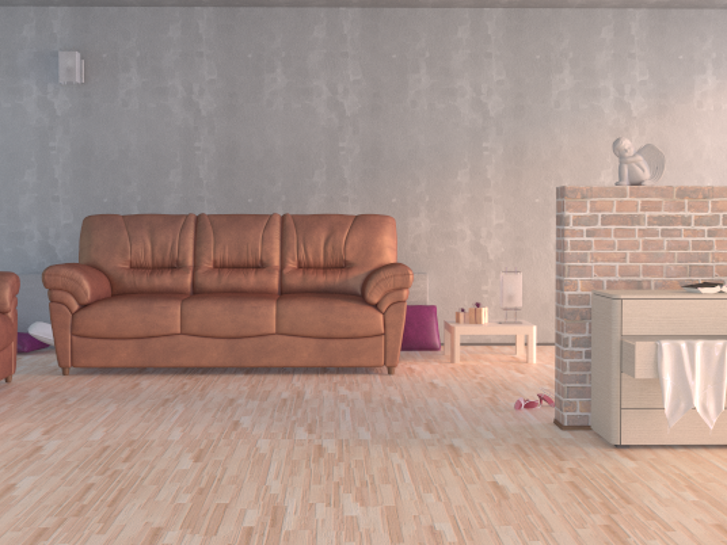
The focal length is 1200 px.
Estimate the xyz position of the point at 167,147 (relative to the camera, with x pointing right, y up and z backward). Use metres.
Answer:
(-1.43, 0.91, -8.75)

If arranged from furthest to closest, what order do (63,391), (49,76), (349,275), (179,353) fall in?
(49,76)
(349,275)
(179,353)
(63,391)

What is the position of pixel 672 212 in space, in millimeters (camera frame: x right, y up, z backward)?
(1329, 260, -5189)

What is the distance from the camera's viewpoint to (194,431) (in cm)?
516

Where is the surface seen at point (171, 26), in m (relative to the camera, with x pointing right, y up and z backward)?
(-1.39, 1.79, -8.72)

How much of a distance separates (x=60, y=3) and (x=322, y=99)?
6.51ft

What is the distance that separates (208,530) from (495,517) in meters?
0.87

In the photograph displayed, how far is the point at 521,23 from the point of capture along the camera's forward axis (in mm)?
8779

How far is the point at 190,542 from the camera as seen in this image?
336cm

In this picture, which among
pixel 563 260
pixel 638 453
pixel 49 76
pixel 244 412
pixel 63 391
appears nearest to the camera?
pixel 638 453

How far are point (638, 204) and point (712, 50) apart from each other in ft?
13.5

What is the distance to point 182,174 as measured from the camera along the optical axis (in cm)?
876

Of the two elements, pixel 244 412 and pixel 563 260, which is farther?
pixel 244 412

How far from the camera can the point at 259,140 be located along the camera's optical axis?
8767 millimetres

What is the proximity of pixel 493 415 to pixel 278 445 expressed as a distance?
122 centimetres

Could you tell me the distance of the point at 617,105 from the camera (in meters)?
8.82

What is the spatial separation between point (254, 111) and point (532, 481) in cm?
515

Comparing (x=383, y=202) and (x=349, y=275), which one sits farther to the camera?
(x=383, y=202)

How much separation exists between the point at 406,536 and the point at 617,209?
2248 millimetres

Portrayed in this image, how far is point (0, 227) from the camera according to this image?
28.7 feet

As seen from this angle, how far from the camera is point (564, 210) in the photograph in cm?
518

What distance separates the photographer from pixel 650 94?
882cm

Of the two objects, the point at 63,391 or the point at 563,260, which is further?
the point at 63,391
